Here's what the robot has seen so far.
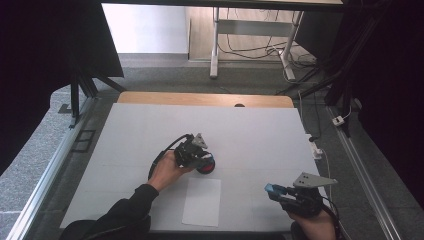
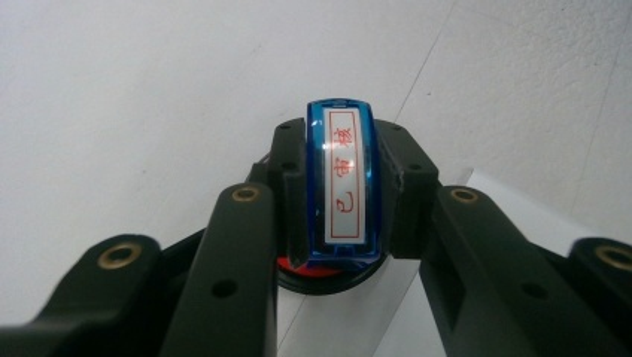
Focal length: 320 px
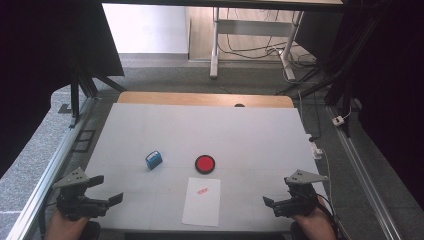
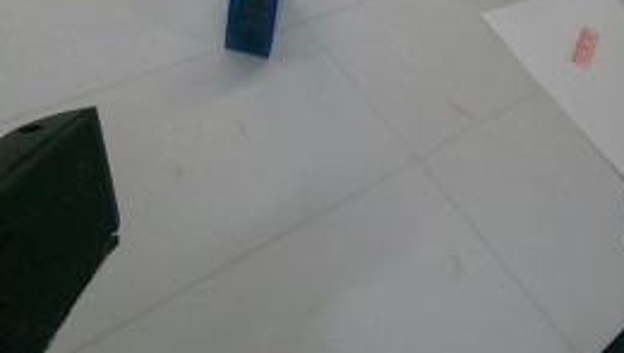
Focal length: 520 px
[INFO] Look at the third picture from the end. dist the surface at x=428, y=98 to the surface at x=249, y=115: 9 cm
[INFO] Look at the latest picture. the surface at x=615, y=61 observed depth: 30 cm
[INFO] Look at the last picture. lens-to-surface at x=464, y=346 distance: 19 cm
